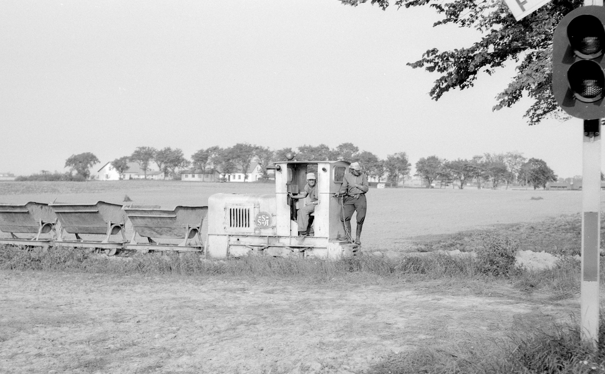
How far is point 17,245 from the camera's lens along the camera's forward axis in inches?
565

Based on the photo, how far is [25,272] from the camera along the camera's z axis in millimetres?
11739

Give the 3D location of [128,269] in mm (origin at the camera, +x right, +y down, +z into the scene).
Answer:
(-3239, 1538, 11578)

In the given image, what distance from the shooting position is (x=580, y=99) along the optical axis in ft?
15.7

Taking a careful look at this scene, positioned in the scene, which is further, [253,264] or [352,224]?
[352,224]

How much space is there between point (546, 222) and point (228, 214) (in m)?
19.3

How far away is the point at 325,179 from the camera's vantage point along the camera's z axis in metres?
12.3

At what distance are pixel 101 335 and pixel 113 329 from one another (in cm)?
27

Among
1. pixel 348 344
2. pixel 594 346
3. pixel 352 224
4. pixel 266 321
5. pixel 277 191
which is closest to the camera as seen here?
pixel 594 346

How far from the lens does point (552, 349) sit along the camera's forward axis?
14.5 feet

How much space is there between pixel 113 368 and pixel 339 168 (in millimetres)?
7848

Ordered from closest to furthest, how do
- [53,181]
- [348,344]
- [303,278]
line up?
[348,344]
[303,278]
[53,181]

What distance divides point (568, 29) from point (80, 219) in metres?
11.9

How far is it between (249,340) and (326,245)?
227 inches

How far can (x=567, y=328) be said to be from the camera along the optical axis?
212 inches

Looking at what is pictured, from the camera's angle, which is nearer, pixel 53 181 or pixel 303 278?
pixel 303 278

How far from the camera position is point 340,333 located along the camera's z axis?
21.7 ft

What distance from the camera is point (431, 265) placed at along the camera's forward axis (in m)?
10.4

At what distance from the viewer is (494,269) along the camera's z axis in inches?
400

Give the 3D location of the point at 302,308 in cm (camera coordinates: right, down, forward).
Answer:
(0, 158, 806)

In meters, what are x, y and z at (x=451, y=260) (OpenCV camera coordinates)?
(2.55, 1.26, 10.62)

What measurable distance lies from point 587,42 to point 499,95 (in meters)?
7.34

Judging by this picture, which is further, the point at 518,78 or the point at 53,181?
the point at 53,181
